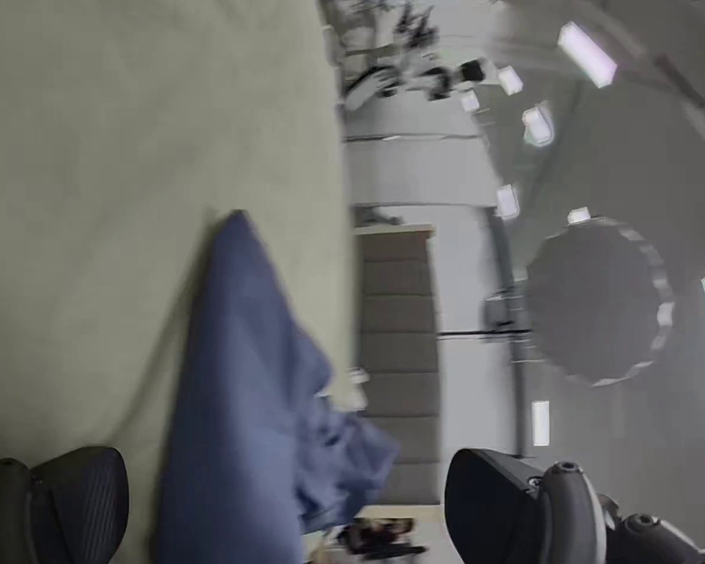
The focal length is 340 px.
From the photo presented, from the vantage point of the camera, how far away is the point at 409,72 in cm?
213.7

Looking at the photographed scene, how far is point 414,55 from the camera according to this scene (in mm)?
2008

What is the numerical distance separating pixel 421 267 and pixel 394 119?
287.5 centimetres

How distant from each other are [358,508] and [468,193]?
10.215ft

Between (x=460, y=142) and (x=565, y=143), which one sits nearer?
(x=460, y=142)

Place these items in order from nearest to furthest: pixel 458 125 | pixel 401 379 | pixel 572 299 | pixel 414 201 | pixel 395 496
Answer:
pixel 395 496 < pixel 401 379 < pixel 572 299 < pixel 414 201 < pixel 458 125

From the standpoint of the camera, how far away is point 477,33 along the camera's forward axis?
183.64 inches

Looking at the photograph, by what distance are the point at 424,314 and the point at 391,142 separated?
2.69 meters

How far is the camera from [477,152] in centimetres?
335.5

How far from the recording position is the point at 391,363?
1222 millimetres

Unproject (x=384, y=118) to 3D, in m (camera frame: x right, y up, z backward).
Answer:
(0.426, 1.908, -3.651)

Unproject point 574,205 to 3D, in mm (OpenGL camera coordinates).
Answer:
(4894, 1670, -6284)

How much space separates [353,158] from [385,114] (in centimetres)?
87.4

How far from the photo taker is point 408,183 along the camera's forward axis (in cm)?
314.0

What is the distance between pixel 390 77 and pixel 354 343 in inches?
83.77

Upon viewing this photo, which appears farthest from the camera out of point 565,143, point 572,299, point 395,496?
point 565,143

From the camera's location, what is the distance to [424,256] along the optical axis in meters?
1.45

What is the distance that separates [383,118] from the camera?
3.65 metres

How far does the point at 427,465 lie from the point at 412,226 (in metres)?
1.01

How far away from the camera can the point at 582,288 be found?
151.4 cm

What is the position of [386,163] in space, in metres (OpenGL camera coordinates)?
(0.378, 1.201, -3.300)

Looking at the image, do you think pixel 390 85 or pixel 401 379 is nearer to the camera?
pixel 401 379

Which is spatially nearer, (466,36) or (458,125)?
(458,125)
